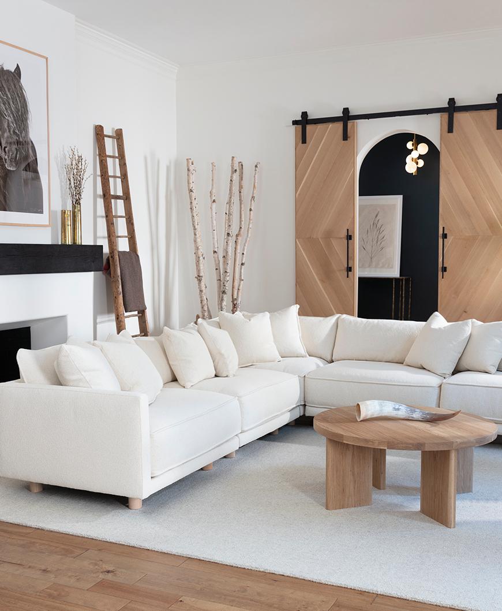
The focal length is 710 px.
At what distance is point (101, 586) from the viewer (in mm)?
2801

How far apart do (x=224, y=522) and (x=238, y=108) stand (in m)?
5.06

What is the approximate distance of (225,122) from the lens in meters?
7.53

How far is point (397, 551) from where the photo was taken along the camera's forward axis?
3.10 meters

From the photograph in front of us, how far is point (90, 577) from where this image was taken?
113 inches

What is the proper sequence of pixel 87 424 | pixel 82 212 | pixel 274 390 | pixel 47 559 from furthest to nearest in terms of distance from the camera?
pixel 82 212, pixel 274 390, pixel 87 424, pixel 47 559

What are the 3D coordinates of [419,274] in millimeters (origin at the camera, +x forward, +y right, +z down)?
(8844, 2091, -390)

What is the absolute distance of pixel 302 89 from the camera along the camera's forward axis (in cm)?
713

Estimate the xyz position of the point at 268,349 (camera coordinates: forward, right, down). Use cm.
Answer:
(553, 13, 34)

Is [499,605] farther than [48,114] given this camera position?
No

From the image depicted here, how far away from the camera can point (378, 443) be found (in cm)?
341

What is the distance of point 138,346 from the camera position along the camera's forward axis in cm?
461

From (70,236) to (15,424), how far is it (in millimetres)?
2269

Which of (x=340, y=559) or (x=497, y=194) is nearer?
(x=340, y=559)

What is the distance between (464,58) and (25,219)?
13.6ft

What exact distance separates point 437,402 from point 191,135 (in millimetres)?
4261

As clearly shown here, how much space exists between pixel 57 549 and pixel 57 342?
9.23 ft

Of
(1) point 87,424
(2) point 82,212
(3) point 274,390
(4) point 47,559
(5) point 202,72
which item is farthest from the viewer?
(5) point 202,72

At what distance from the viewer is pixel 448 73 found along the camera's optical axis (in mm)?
6559

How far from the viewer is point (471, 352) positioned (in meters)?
5.11

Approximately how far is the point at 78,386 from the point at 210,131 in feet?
14.8

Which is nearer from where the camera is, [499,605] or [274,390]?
[499,605]

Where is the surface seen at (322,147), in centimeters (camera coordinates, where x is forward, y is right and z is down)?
(707, 71, -156)
